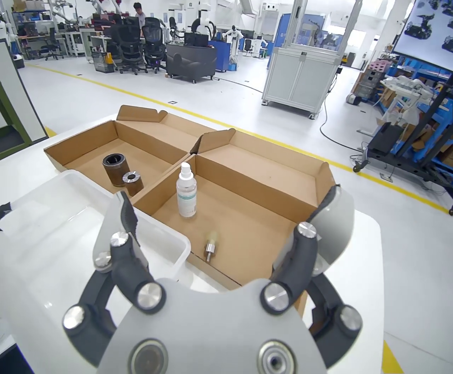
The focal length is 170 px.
Planning a pinch grasp on the white spray bottle seen at <186, 195>: how wide is it? In centimeters, please. 4 cm.
Of the two, the small silver bushing seen at <133, 181> and the small metal pin seen at <209, 246>, which one is farther back? The small silver bushing.
